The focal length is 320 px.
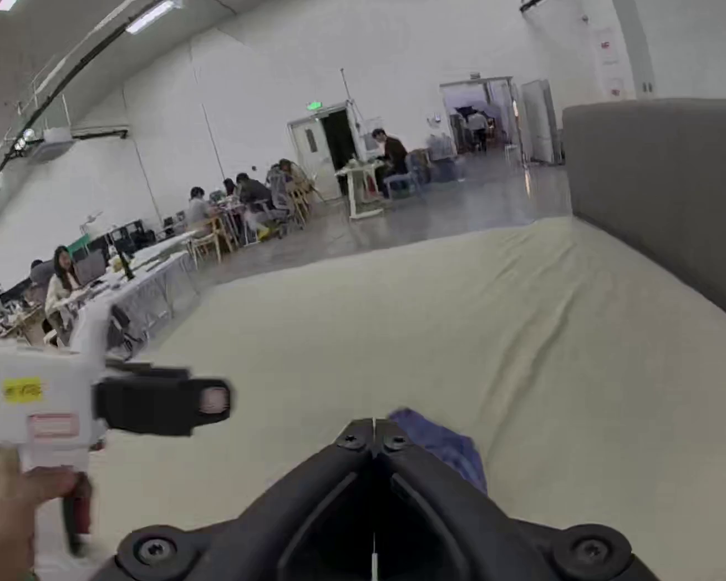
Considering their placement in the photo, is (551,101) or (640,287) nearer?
(640,287)

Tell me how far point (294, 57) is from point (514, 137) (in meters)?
5.453

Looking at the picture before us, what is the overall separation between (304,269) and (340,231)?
2.789 m

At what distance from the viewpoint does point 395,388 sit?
637 mm

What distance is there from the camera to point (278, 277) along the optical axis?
5.010 feet

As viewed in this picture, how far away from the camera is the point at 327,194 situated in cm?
721.5

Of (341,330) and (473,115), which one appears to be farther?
(473,115)

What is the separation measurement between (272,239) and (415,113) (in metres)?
4.197

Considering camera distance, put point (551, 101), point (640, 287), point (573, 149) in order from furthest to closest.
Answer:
point (551, 101)
point (573, 149)
point (640, 287)

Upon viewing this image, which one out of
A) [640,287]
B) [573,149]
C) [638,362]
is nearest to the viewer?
[638,362]

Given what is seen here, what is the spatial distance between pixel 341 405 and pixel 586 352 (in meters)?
0.531

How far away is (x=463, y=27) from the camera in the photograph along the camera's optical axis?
511.8cm

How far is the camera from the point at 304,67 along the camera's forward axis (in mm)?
5835

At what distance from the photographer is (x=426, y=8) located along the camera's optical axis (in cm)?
499.2

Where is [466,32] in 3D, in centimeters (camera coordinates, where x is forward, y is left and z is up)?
(516.8, -224.4, 569.7)

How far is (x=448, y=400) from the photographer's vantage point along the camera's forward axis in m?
0.564

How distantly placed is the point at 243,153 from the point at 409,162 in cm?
440.5

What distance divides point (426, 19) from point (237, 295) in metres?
7.274

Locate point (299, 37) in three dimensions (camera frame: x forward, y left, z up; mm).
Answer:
(5496, 1467, 5664)

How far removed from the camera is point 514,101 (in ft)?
19.084

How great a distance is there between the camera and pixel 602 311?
630mm

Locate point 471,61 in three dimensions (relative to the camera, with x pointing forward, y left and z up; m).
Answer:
(5.474, -2.372, 5.054)

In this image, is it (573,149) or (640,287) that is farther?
(573,149)
